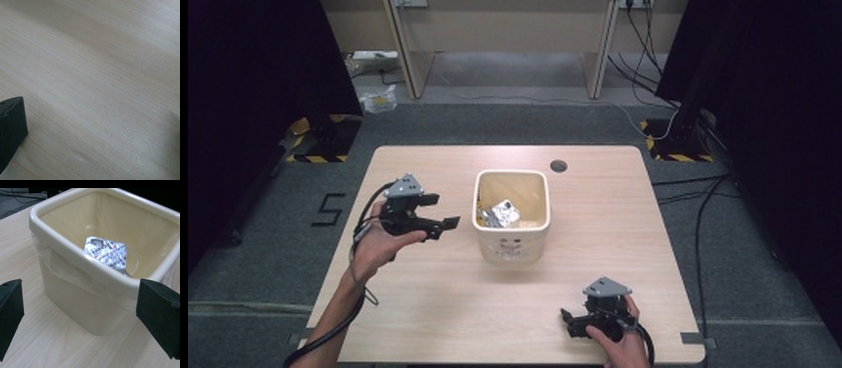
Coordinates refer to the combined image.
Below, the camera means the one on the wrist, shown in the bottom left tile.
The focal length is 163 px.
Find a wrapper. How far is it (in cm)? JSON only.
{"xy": [106, 252], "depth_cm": 21.8}
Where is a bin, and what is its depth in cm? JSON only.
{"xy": [95, 278], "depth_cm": 15.1}
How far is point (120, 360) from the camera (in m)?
0.233
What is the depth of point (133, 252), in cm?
28.2
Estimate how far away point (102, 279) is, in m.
0.146
